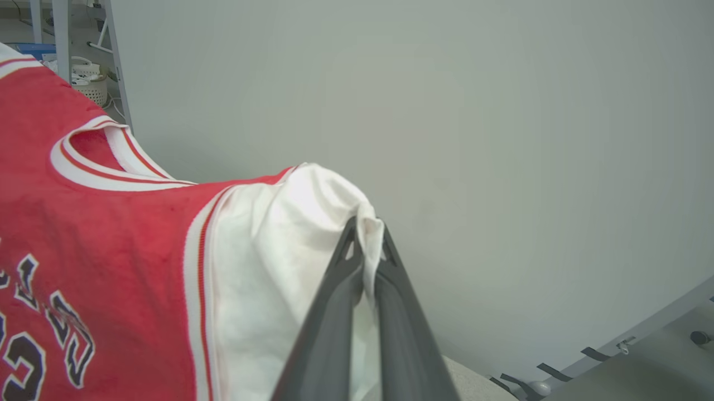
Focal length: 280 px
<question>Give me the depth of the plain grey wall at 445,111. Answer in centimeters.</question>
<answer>38.4 centimeters, roughly.</answer>
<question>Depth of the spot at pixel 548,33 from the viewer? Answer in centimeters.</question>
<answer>Roughly 30.6 centimeters.</answer>
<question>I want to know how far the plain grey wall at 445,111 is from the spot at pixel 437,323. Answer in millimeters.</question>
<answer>439 millimeters or so.</answer>
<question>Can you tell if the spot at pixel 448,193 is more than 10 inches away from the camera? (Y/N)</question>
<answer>Y</answer>
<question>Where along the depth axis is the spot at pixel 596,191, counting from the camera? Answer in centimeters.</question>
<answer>Maybe 35.4 centimeters.</answer>
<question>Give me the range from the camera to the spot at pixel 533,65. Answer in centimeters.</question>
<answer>32.6 centimeters.</answer>
